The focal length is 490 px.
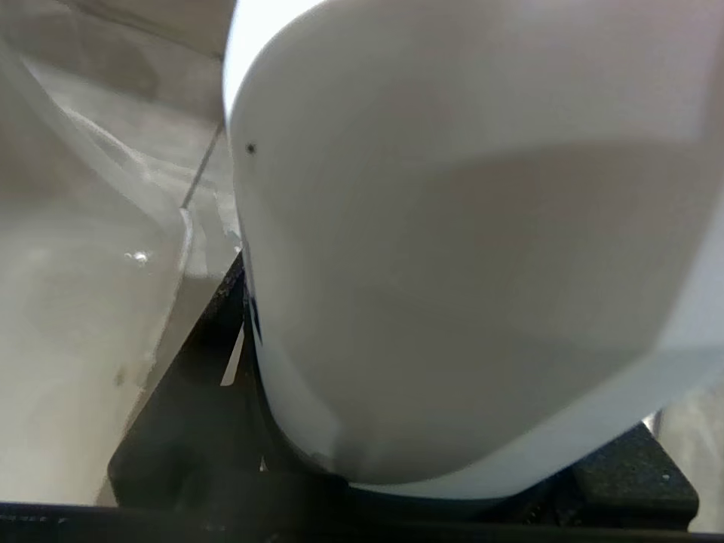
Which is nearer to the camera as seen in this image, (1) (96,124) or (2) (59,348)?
(2) (59,348)

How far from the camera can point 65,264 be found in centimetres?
36.2

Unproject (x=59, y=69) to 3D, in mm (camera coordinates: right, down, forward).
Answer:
(-293, -196, 449)

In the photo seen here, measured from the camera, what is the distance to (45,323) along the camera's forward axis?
0.343m

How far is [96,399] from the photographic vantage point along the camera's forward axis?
33.5 cm

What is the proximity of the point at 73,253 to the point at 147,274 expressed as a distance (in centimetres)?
6.0

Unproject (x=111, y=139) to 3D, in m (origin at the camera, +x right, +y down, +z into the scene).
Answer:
(-0.234, -0.123, 0.438)

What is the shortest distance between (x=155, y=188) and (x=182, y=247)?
63 mm

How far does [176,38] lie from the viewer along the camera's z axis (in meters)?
0.479

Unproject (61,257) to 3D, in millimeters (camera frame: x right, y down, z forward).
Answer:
(-234, -11, 362)

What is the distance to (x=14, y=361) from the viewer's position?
330 mm

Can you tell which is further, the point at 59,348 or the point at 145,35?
the point at 145,35

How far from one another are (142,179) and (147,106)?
0.262 ft

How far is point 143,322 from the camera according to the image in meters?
0.371

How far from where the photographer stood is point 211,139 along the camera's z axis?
0.461 meters

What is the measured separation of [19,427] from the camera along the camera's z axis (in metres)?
0.317

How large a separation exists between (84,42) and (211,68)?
4.93 inches

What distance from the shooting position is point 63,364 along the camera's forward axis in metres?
0.337

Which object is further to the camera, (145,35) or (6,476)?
(145,35)

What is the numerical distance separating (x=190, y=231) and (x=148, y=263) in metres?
0.060

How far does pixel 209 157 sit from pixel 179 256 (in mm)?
105
